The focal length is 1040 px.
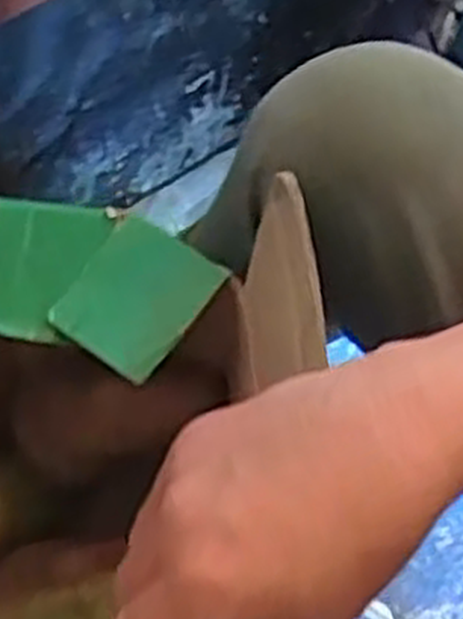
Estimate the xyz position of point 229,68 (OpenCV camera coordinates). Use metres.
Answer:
(-0.002, -0.223, 0.952)

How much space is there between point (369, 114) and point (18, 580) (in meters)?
0.343

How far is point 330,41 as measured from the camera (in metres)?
1.045

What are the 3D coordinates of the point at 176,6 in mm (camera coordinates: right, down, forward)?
(-46, -250, 842)

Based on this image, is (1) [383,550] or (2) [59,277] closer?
(1) [383,550]

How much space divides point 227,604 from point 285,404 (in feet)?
0.229

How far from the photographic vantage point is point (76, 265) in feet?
1.741

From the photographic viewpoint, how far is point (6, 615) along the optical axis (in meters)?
0.567

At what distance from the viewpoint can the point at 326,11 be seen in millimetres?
1002

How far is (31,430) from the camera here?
2.037 ft

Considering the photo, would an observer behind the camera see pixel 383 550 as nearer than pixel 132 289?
Yes

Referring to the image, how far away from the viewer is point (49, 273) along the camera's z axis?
1.730 ft

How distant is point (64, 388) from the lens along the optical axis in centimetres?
61.0

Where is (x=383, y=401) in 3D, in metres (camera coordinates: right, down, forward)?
(0.049, 0.030, 0.344)

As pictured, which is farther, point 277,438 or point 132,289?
point 132,289

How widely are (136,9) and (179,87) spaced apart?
12.1 centimetres

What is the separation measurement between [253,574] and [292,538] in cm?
1.6

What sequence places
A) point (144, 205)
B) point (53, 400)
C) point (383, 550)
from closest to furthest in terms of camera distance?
1. point (383, 550)
2. point (53, 400)
3. point (144, 205)

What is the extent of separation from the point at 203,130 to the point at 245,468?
0.680 metres

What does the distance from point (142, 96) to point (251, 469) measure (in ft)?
1.991

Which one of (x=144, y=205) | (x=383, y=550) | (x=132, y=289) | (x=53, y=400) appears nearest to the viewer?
(x=383, y=550)

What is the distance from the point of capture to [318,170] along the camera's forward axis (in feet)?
1.476

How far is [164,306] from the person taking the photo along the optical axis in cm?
52.1
